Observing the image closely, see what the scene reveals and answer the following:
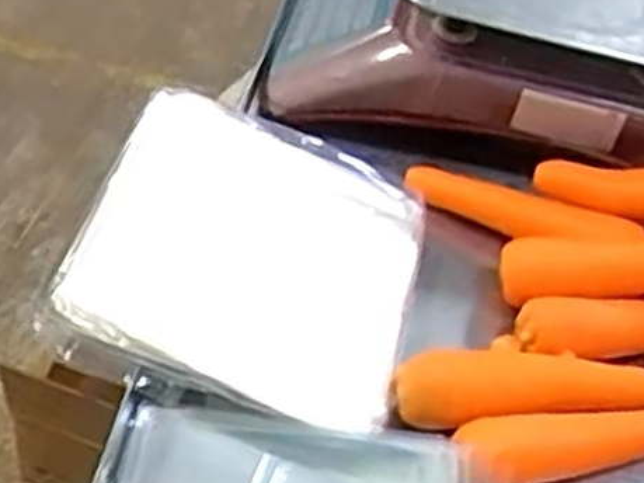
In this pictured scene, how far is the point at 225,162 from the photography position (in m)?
0.749

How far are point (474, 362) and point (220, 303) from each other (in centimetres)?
22.8

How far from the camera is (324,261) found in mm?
774

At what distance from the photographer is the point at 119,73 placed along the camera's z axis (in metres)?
2.229

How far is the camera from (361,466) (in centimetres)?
59.2

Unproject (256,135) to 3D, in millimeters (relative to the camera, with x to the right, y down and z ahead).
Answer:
(-46, -74, 737)

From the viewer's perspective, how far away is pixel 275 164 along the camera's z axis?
0.745 metres

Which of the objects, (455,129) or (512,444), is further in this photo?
(455,129)

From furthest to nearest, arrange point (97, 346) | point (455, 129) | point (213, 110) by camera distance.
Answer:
point (455, 129), point (213, 110), point (97, 346)

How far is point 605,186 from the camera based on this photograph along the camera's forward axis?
75.5 cm

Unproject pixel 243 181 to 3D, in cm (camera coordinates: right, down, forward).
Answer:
(-5.6, -4.3, 75.5)

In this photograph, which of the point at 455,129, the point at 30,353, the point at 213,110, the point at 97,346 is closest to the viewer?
the point at 97,346

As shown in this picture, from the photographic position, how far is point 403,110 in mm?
804

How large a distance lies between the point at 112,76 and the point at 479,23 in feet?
5.272

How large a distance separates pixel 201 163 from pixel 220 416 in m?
0.210

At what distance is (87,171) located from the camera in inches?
85.74

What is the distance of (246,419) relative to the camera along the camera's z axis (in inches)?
24.12

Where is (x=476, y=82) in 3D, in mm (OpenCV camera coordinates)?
(115, -118, 787)

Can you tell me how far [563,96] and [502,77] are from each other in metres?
0.046

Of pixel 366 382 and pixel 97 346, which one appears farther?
pixel 366 382

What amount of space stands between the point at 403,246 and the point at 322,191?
0.070 metres

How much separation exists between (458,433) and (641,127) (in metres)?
0.311

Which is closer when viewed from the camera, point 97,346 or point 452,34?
point 97,346
